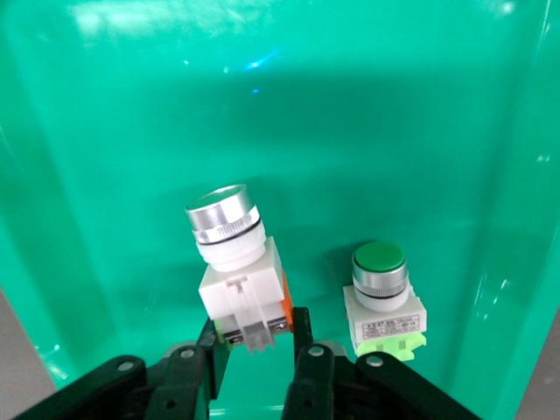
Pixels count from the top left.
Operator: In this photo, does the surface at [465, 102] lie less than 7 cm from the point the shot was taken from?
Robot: no
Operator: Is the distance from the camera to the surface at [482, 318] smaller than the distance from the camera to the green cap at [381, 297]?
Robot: no
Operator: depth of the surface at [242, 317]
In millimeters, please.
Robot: Its depth is about 134 mm.
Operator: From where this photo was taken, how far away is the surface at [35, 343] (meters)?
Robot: About 0.161 m from the camera.
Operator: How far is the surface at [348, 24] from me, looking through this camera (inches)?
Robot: Somewhere near 5.3 in.
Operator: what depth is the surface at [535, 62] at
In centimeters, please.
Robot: Looks like 14.4 cm.
